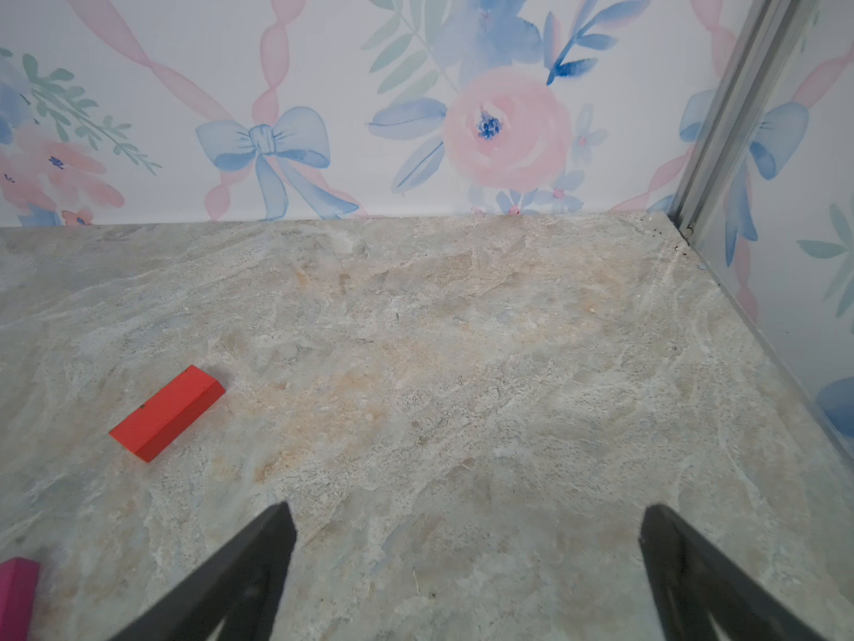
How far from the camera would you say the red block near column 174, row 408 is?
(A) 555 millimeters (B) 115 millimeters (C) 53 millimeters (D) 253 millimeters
(D) 253 millimeters
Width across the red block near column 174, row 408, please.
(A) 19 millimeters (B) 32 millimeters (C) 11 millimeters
(B) 32 millimeters
